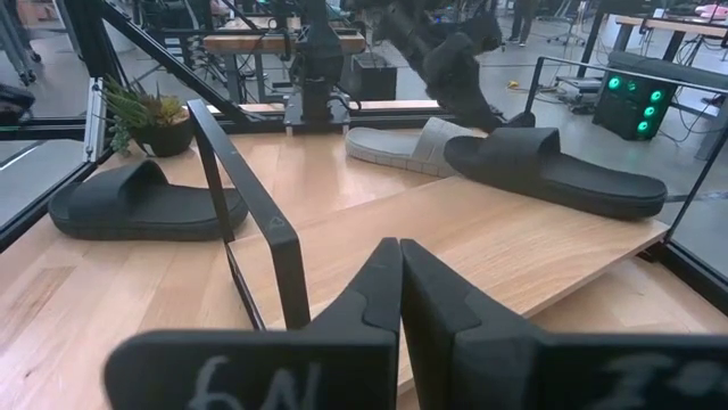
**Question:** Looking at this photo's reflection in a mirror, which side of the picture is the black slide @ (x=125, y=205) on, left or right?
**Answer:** right

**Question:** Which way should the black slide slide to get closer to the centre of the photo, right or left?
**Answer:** right

